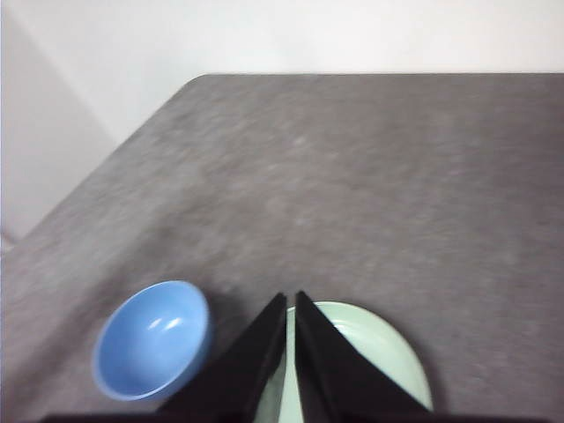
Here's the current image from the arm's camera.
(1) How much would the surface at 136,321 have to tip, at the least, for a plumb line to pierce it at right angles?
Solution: ~63°
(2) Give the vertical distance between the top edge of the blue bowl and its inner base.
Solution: ~0.05 metres
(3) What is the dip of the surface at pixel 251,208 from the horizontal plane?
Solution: ~0°
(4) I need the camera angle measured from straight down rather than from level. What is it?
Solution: ~47°
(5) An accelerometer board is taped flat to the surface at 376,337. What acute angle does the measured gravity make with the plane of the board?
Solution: ~45°
